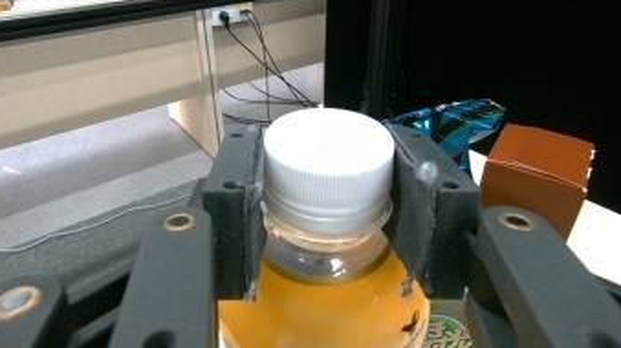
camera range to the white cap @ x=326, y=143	8.7 centimeters
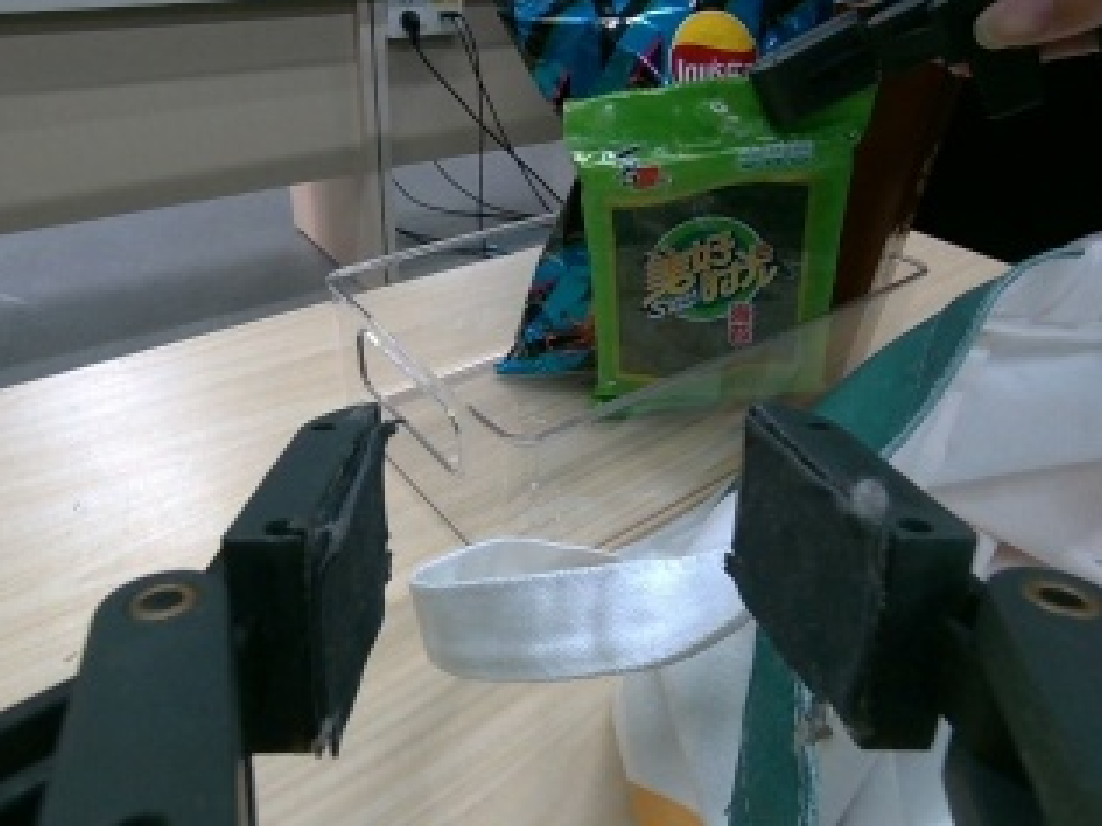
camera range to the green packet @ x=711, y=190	31.3 centimeters
